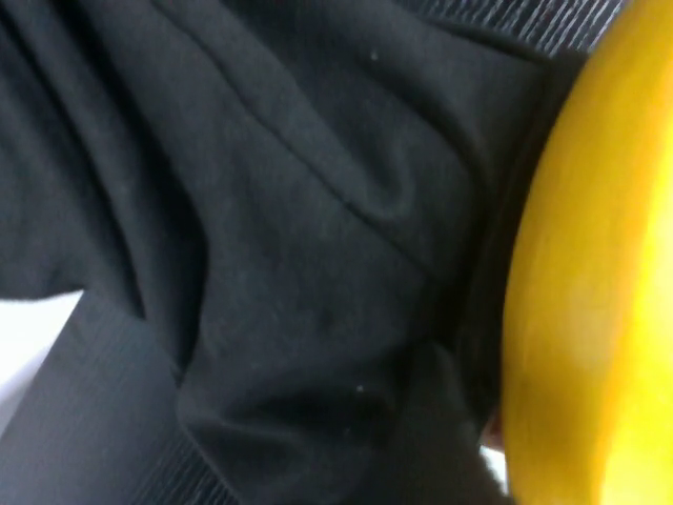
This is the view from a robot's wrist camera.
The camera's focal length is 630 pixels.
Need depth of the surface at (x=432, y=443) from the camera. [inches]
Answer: It's about 3.0 inches away.
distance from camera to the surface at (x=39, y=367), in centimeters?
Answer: Depth: 41.8 centimeters.
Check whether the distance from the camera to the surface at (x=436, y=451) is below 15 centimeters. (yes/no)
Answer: yes
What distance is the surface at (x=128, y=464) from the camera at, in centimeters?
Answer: That's 40.4 centimeters.
